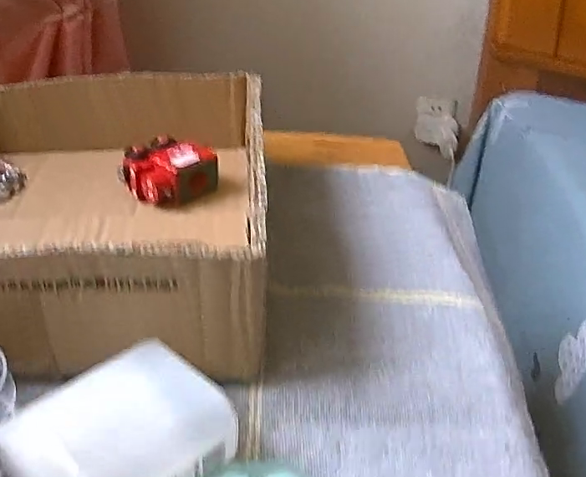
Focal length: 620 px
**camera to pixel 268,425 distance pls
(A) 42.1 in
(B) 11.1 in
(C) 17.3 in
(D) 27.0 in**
B

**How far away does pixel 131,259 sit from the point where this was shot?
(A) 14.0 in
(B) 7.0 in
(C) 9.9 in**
C

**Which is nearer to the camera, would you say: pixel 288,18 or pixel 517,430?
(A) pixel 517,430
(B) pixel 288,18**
A

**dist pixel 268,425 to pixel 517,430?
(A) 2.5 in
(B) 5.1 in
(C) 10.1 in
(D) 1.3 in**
B

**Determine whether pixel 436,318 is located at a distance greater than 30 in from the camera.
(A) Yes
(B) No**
B

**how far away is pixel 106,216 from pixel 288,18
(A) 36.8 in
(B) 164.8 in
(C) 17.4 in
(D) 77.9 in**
A

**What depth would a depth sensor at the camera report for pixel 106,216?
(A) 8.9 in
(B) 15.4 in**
B

